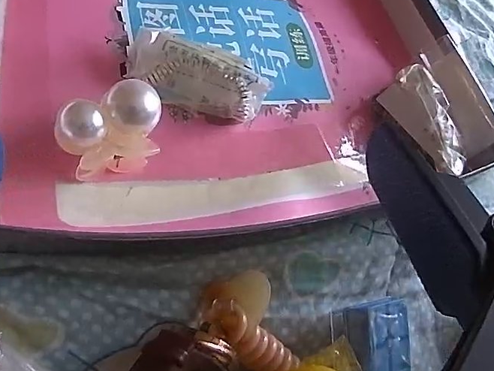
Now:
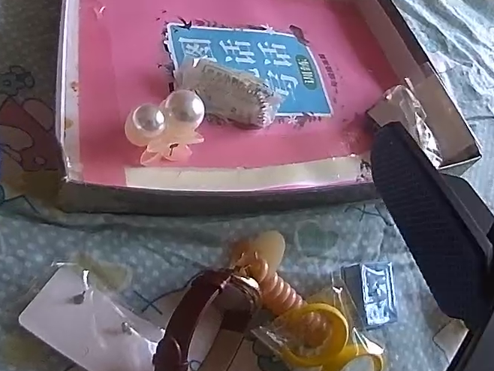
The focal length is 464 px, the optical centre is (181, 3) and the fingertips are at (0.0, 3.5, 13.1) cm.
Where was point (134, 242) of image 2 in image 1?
[66, 290]
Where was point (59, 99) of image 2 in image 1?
out of view
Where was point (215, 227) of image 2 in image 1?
[176, 269]
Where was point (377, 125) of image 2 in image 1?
[385, 115]
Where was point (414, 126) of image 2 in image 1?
[435, 117]
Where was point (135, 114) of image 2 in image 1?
[64, 115]
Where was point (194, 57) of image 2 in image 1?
[154, 29]
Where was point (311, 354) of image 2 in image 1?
out of view
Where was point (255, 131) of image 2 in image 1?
[234, 127]
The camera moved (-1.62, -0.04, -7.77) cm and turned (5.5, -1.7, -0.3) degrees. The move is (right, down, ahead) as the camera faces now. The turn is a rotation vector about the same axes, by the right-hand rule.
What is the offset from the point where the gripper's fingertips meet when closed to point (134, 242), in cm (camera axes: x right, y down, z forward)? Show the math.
Same point in image 1: (66, 290)
Lens distortion: too large to triangulate
Depth by eye ≈ 21.8 cm
Right of the camera ≈ -2.4 cm
Down from the camera ≈ 12.5 cm
Offset = (right, down, depth) - fingertips = (-2.4, 12.5, 21.8) - (0.0, 3.5, 13.1) = (-2.4, 9.0, 8.7) cm
Between the fingers? no
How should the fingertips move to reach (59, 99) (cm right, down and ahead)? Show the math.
Same point in image 1: out of view, so can't triangulate
Depth by eye ≈ 23.8 cm
Right of the camera ≈ -6.5 cm
Down from the camera ≈ 5.1 cm
Offset = (right, down, depth) - fingertips = (-6.5, 5.1, 23.8) - (0.0, 3.5, 13.1) = (-6.5, 1.6, 10.7) cm
Between the fingers? no
